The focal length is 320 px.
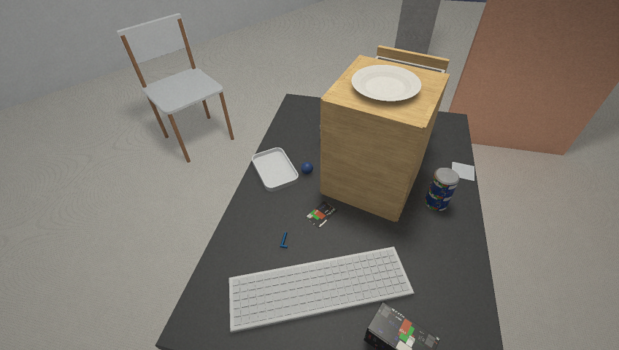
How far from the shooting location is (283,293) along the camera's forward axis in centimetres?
77.1

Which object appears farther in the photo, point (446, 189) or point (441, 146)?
point (441, 146)

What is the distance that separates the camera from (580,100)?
2.055 metres

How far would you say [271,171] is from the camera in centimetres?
107.1

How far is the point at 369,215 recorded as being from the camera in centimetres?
94.4

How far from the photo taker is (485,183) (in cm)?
219.5

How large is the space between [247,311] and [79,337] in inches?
53.52

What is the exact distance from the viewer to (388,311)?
0.676m

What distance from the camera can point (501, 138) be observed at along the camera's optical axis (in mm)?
2382

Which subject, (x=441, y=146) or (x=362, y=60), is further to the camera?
(x=441, y=146)

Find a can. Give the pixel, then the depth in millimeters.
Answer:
(441,189), 880 millimeters

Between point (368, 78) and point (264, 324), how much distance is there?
0.634 meters

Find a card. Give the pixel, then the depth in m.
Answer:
[321, 214], 0.948 m

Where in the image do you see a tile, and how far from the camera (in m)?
(464,170), 1.055 m

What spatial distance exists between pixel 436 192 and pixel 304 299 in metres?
0.460

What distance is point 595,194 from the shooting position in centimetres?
211.0

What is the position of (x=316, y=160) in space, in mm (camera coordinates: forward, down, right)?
(1110, -51, 24)

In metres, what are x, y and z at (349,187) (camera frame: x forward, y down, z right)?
(0.922, 0.036, 0.113)

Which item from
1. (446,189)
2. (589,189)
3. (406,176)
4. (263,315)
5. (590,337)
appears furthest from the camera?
(589,189)

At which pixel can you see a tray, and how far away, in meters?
(274,169), 1.078 meters

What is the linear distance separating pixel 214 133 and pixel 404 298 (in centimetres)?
219.8
